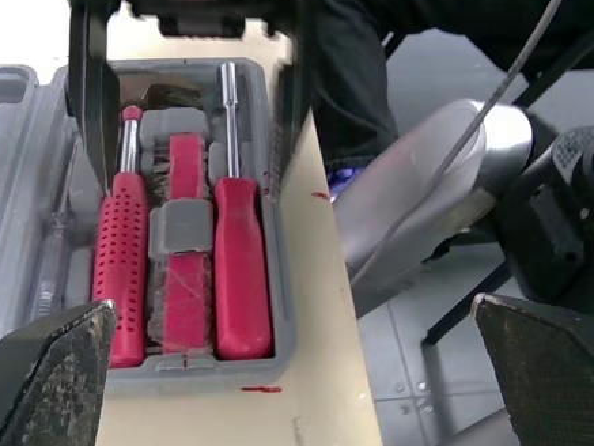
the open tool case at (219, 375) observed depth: 0.191 metres
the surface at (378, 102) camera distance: 0.902 metres
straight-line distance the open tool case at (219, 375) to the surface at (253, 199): 0.083 metres
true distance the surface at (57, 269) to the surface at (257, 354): 0.090 metres
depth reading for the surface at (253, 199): 0.240 metres
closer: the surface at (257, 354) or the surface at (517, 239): the surface at (257, 354)
